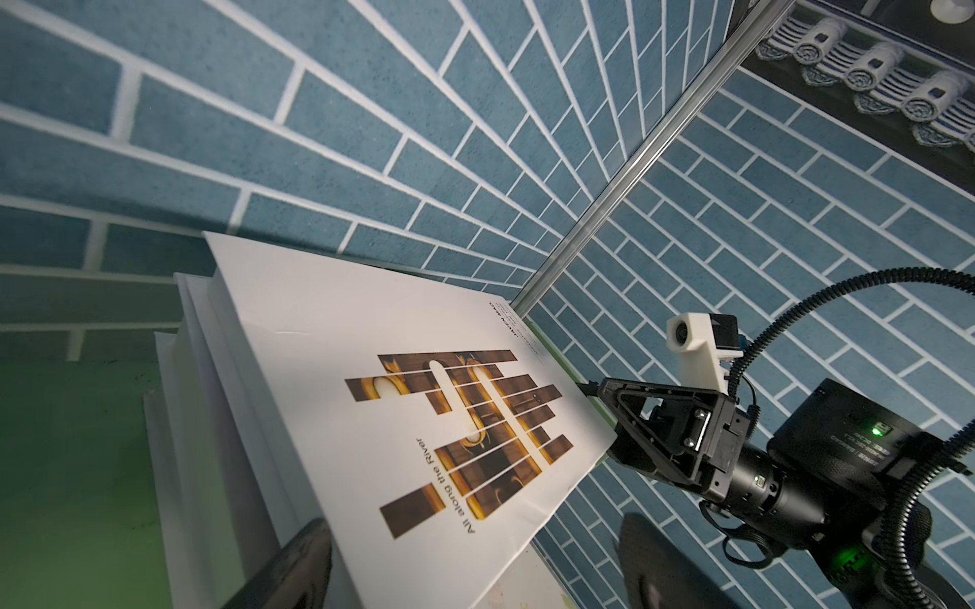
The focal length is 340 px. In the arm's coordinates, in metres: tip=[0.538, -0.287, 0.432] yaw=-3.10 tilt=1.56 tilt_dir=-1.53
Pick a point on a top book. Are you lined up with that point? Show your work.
Top book: pixel (424, 430)
Where the gripper would land if lowered straight down: (411, 588)
Offset right in the picture ≈ -0.003 m
Offset up in the picture ≈ 0.063 m
Picture right, in the arm's axes = (cos(yaw), sin(yaw)) = (cos(-3.10), sin(-3.10)) = (-0.999, -0.042)
Picture up, in the arm's axes = (-sin(yaw), cos(yaw)) = (0.042, -0.999)
Move = offset right × picture right + offset up × picture up = -0.003 × (-0.999, -0.042) + 0.063 × (0.042, -0.999) = (0.006, -0.063) m
New position = tip + move = (0.538, -0.287) + (0.006, -0.063) = (0.544, -0.350) m
Length of the move = √(0.006² + (-0.063)²) = 0.063 m
Lined up (within 0.02 m)? 0.063 ≥ 0.02, so no
